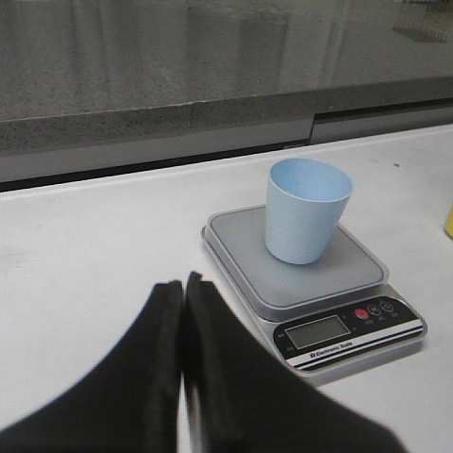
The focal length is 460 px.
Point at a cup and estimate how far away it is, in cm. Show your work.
Location: (309, 191)
Endpoints: (278, 257), (319, 160)
Apparent size = √((319 − 278)² + (257 − 160)²) = 105 px
Actual size ≈ 10.2 cm
Depth = focal length × actual size / apparent size = 460 × 10.2 / 105 = 44.7 cm
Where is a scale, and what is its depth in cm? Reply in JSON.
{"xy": [331, 320], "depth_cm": 41.3}
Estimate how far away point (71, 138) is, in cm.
57.1
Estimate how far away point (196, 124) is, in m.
0.627
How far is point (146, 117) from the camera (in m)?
0.593
